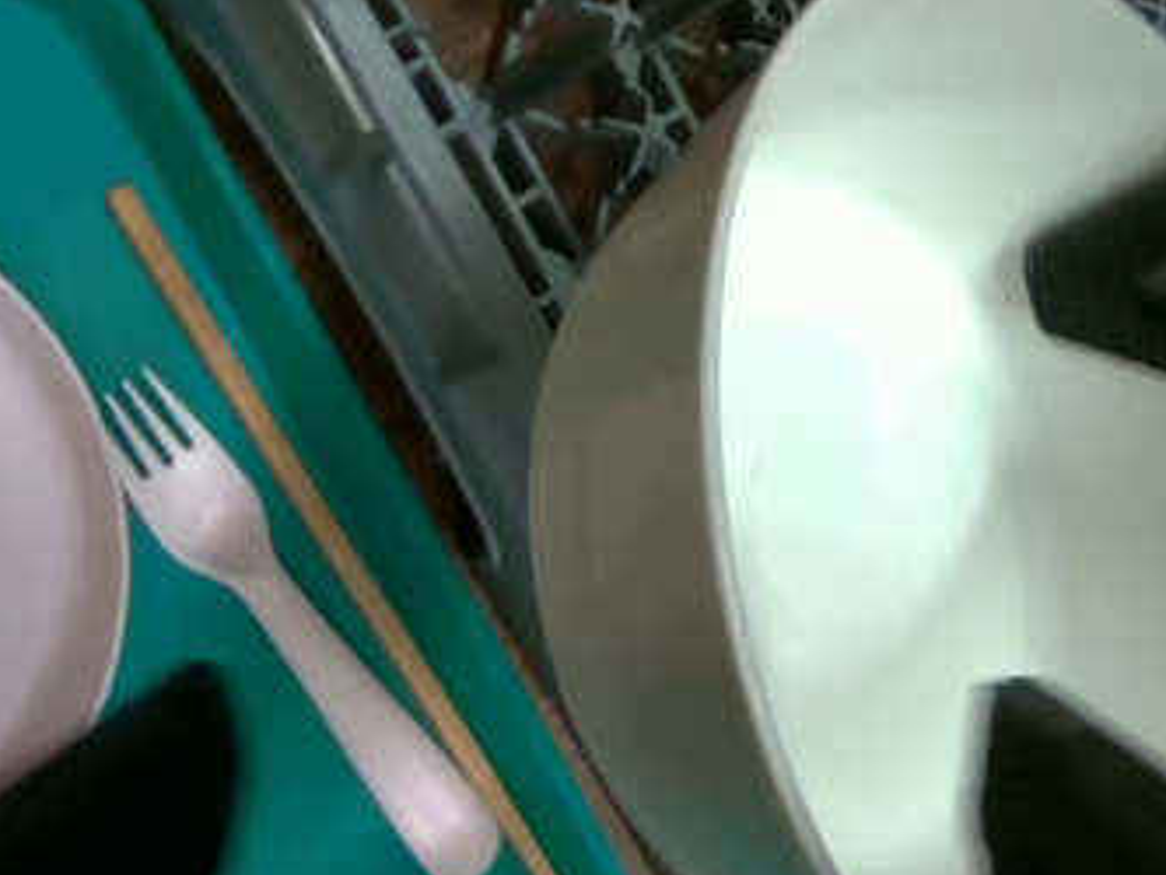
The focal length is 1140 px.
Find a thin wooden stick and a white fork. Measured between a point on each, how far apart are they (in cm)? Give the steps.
Thin wooden stick: at (131, 211), depth ≈ 27.8 cm
White fork: at (183, 484), depth ≈ 27.8 cm
Difference across the image ≈ 6.8 cm
Depth difference = 27.8 − 27.8 = 0.0 cm
Distance = √(difference across the image² + depth difference²) = √(6.8² + 0.0²) = 6.8 cm
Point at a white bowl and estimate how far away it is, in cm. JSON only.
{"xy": [978, 540], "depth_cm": 17.8}
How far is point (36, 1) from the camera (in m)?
0.275
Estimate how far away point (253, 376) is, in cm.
29.0
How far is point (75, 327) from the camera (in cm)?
27.5
